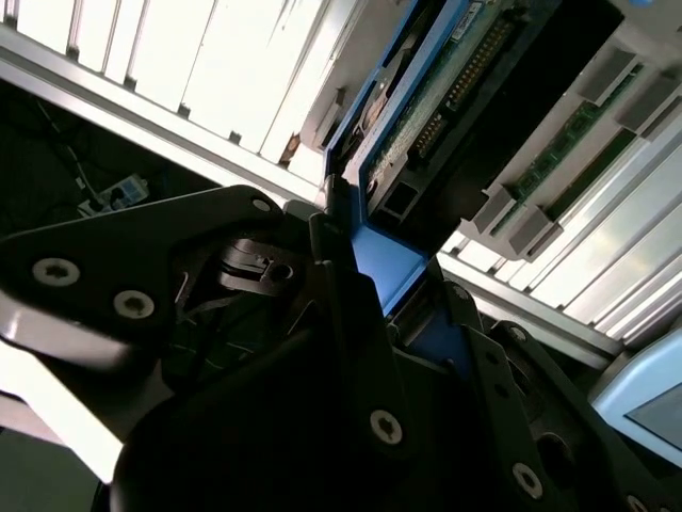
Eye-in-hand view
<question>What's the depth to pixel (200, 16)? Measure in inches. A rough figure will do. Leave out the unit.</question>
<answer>11</answer>
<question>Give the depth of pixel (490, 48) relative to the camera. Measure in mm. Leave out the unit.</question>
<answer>104</answer>
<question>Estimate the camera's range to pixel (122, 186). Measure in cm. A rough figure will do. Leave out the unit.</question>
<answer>123</answer>
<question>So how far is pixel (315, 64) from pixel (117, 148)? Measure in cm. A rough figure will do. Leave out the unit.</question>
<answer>110</answer>
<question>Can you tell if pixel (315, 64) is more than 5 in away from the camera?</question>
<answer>Yes</answer>
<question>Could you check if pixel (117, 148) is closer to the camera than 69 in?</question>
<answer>Yes</answer>
